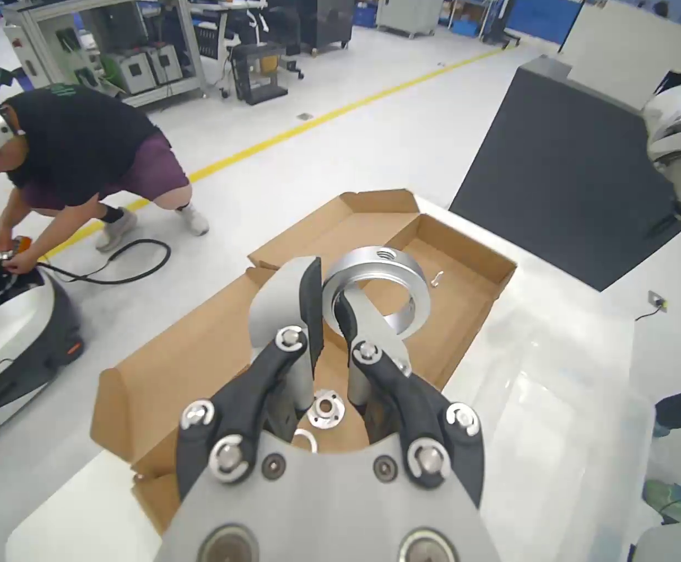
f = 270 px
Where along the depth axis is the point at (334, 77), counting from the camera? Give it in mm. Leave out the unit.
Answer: 3165
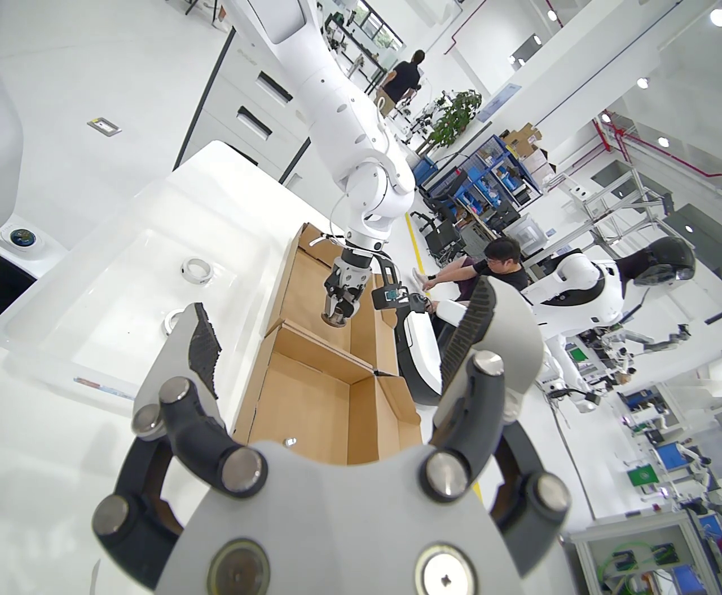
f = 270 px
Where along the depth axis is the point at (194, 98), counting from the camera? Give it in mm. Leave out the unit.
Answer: 2157
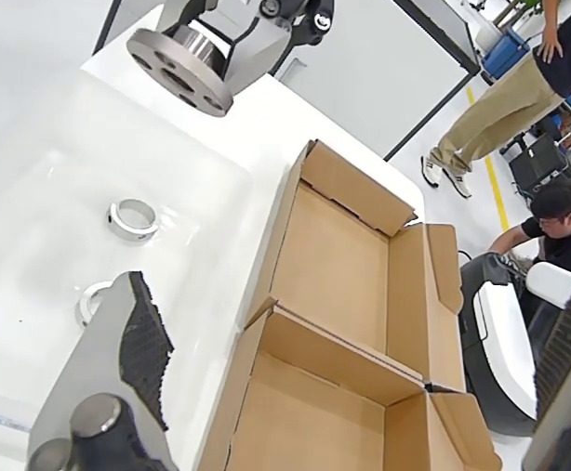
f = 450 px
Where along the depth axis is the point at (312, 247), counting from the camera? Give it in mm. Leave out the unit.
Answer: 640
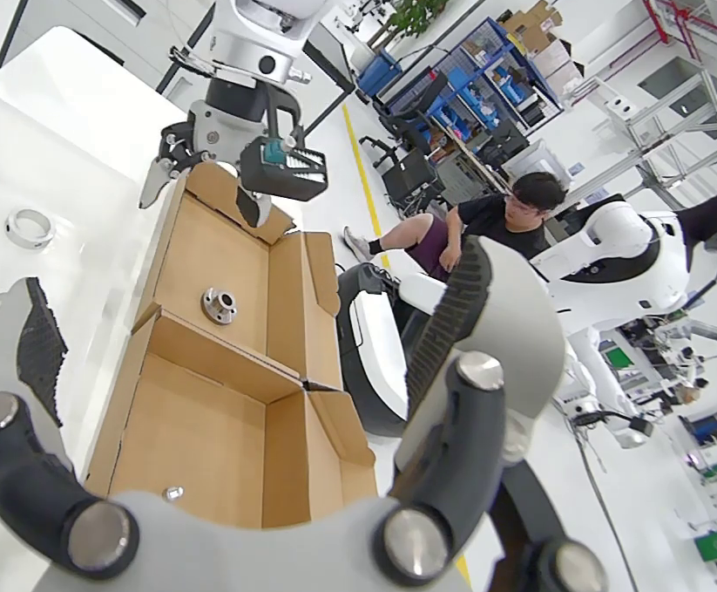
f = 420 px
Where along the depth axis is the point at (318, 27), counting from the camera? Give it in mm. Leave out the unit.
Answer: 1118
